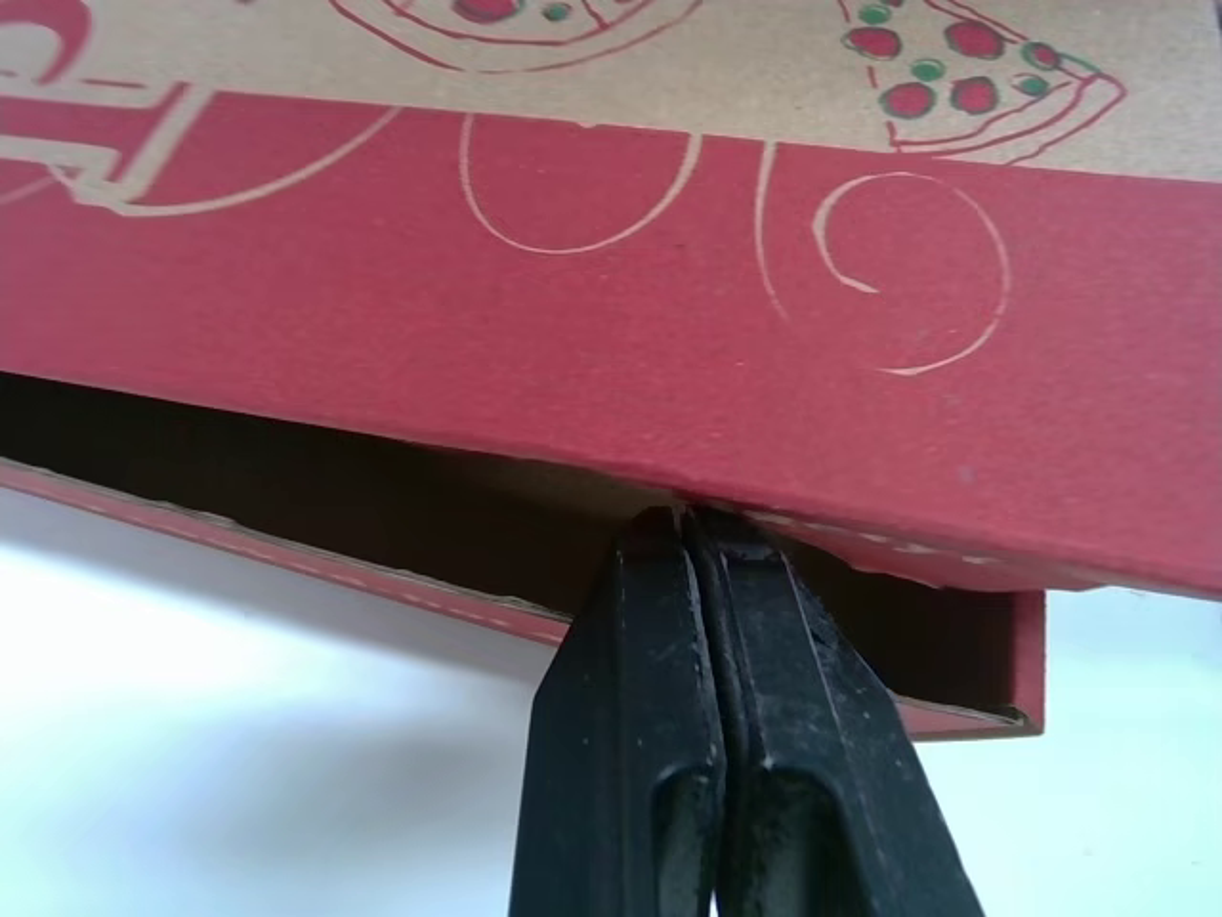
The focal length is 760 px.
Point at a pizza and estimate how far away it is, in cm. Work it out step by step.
Location: (969, 86)
Endpoints: (864, 70), (1123, 96)
Span in pixels = √((1123 - 864)² + (96 - 70)²) = 260 px
Physical span ≈ 3.4 cm
Distance = focal length × physical span / span in pixels = 760 × 3.4 / 260 = 9.9 cm
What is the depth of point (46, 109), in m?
0.111
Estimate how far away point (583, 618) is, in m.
0.081
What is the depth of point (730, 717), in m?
0.063
